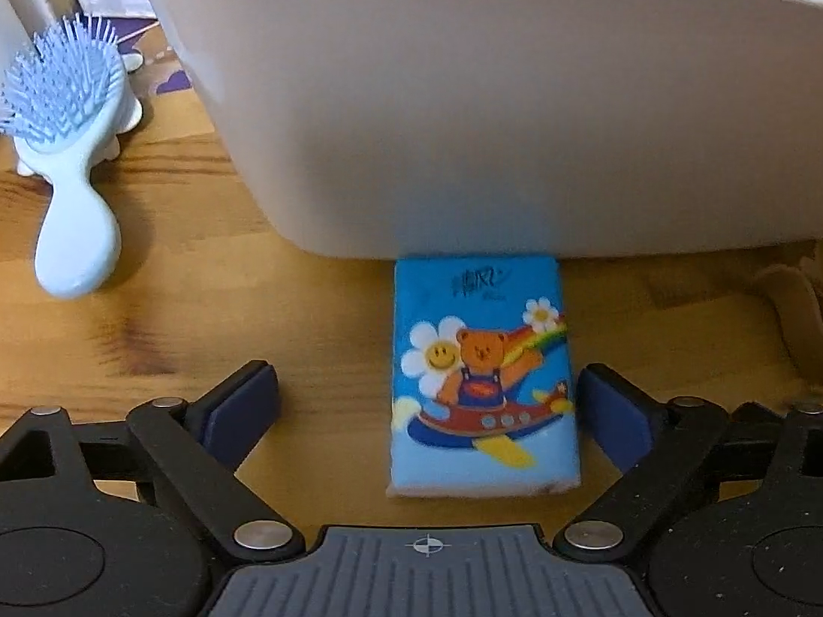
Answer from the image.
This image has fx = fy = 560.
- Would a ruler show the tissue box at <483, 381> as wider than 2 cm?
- Yep
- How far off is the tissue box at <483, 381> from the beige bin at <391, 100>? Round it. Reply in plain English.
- From the beige bin at <391, 100> to the tissue box at <483, 381> it is 8 cm.
